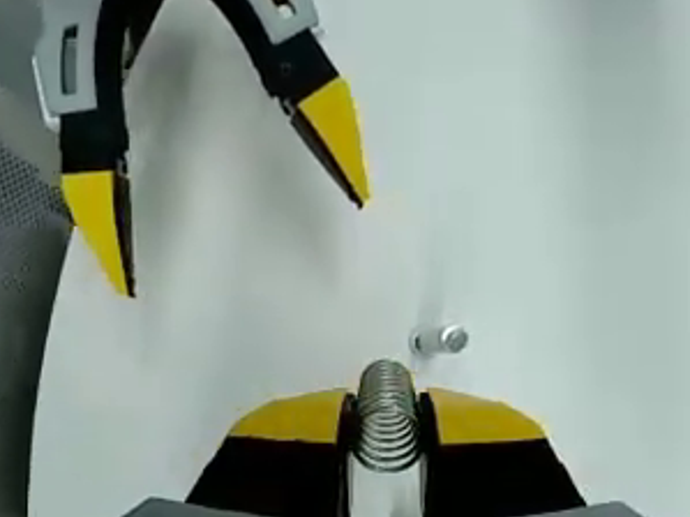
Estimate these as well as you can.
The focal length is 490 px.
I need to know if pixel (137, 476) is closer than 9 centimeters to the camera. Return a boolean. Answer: false
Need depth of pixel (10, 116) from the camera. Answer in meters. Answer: 0.220
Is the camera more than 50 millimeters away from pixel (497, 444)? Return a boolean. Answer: true
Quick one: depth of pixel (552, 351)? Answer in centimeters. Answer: 24.9
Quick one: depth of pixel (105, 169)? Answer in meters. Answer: 0.156
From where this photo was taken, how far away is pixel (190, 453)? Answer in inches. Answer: 9.0
